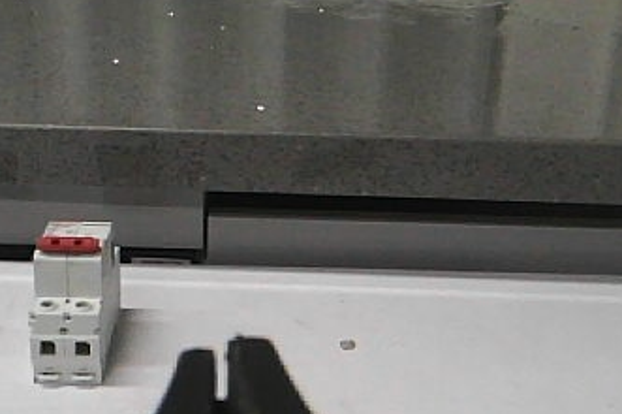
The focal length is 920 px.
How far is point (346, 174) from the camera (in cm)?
55.9
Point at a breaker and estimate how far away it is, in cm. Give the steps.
Location: (76, 268)
Endpoints: (75, 222), (75, 382)
Span in pixels = 382 - 222 = 160 px
Actual span ≈ 8.2 cm
Distance = focal length * actual span / span in pixels = 920 * 8.2 / 160 = 47.1 cm
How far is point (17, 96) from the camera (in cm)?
61.3
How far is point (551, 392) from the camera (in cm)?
47.4
